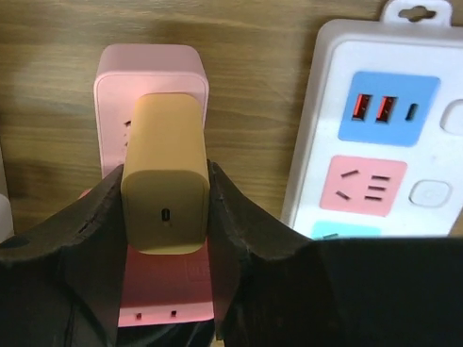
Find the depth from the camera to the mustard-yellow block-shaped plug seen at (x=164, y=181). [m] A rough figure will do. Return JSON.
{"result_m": 0.11}

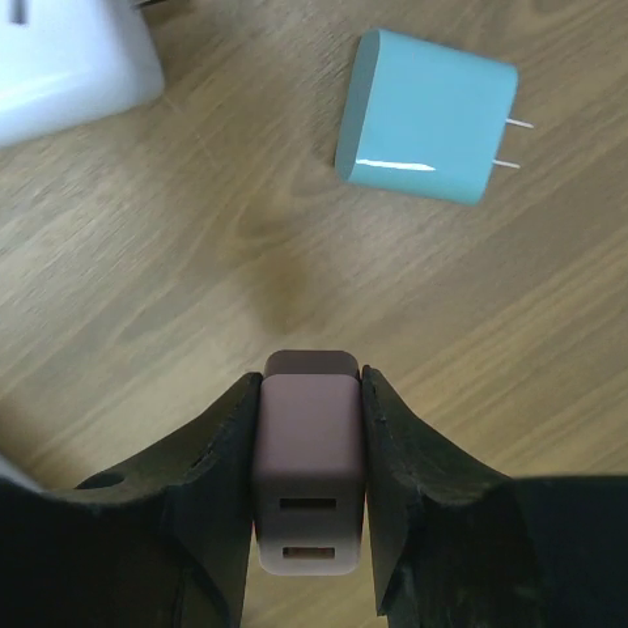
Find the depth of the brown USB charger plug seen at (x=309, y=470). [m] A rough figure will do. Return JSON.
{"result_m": 0.11}

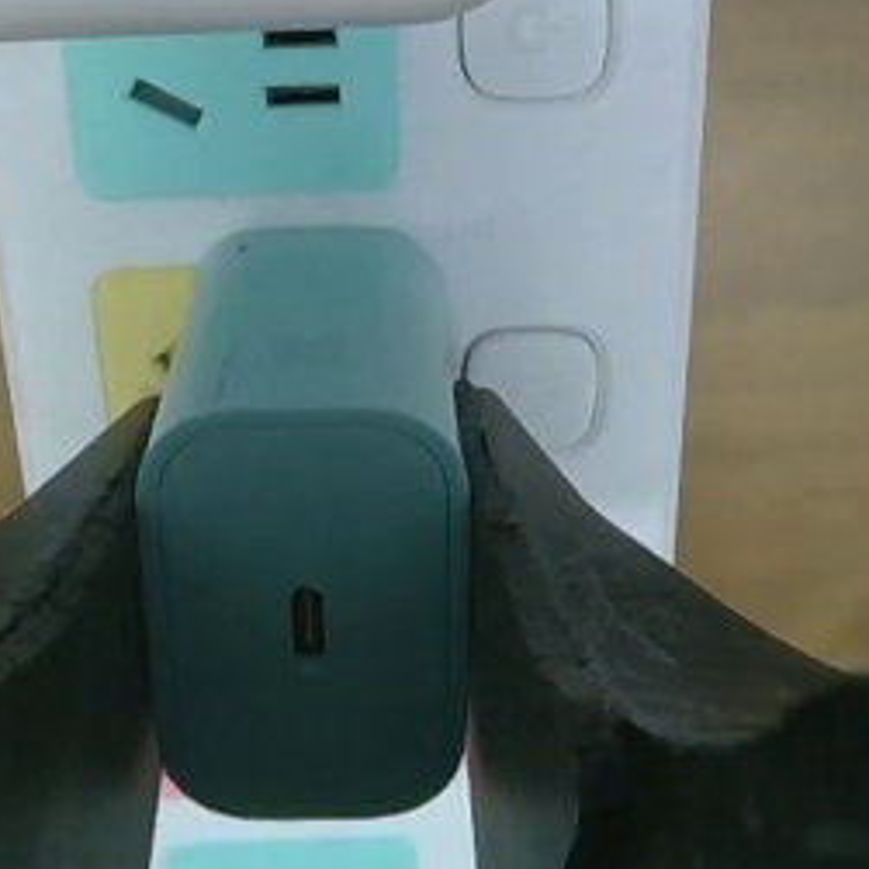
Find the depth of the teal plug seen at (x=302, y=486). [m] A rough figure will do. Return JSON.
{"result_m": 0.11}

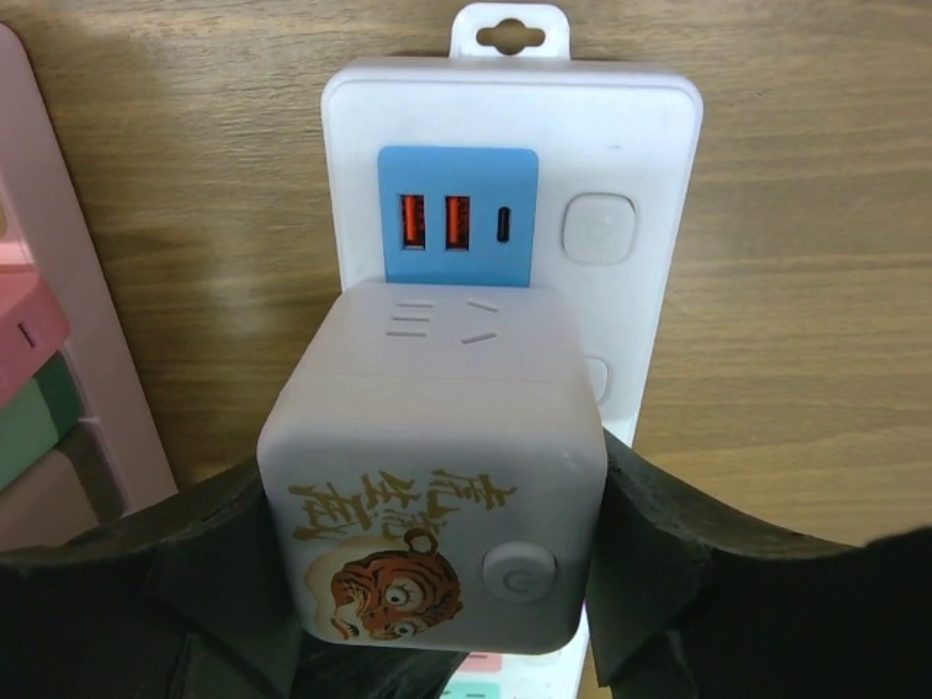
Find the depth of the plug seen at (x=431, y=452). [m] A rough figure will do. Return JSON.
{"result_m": 0.09}

